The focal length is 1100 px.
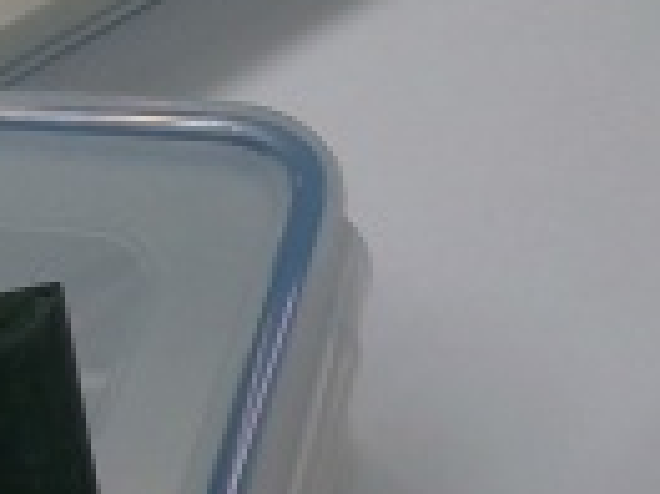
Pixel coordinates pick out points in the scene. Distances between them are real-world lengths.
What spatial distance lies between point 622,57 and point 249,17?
9.8cm

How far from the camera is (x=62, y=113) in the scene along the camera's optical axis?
0.18m

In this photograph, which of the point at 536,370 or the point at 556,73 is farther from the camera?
the point at 556,73

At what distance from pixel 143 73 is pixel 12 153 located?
4.63 inches

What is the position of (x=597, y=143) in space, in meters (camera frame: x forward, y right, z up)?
(0.254, 0.063, 0.024)

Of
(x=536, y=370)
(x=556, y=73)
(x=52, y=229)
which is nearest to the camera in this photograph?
(x=52, y=229)

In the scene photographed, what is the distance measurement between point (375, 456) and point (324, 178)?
0.06 metres

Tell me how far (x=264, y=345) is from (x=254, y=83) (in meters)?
0.15

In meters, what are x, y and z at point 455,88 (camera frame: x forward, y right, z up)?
(0.274, 0.032, 0.039)

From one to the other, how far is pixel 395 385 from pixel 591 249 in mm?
55

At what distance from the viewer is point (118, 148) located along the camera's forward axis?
173 mm

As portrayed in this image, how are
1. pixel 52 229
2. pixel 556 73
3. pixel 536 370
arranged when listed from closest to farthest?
pixel 52 229, pixel 536 370, pixel 556 73

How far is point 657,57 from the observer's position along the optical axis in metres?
0.27

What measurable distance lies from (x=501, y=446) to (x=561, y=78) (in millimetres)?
111

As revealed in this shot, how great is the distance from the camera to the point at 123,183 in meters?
0.17

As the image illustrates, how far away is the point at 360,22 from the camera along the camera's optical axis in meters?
0.30

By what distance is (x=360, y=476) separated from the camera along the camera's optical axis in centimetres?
19.8

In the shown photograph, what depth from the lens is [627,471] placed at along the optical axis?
0.19 metres

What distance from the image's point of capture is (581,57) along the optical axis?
277 millimetres

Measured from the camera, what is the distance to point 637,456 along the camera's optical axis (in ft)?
0.64

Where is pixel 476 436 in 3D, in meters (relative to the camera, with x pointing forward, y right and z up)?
(0.201, 0.028, -0.035)
